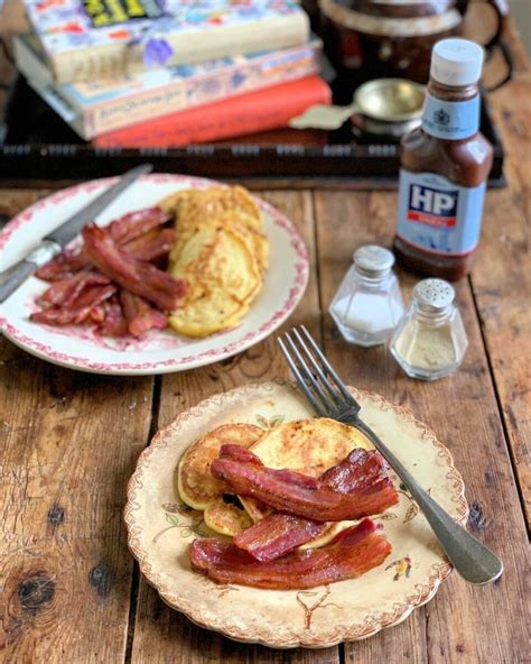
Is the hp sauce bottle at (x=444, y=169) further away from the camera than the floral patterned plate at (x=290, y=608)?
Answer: Yes.
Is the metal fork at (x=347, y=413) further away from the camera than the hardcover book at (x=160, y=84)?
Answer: No.
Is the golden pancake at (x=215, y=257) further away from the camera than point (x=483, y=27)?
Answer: No.
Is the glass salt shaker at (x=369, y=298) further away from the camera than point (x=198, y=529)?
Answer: Yes.
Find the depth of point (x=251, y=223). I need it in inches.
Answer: 42.2 inches.
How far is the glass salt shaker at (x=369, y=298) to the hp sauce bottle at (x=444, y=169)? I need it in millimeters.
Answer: 105 millimeters.
